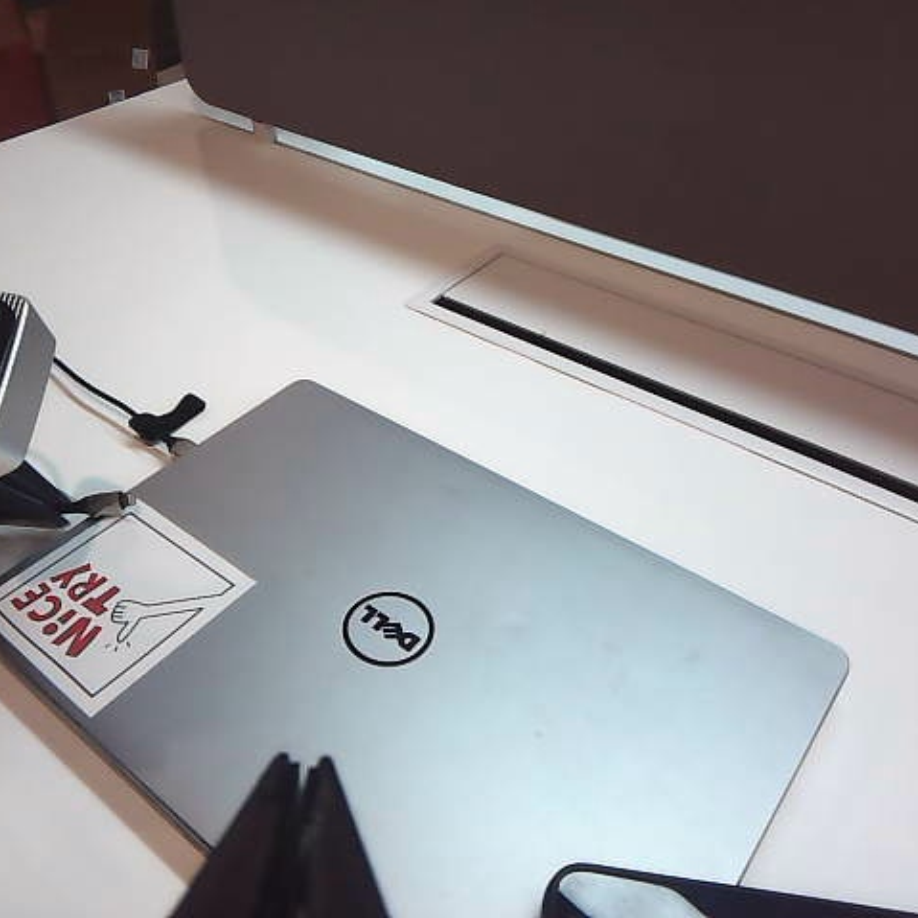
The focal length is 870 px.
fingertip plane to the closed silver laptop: 21.3 centimeters.
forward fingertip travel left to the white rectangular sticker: 23.7 centimeters.
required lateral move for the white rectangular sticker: Left.
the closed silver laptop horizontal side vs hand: Right.
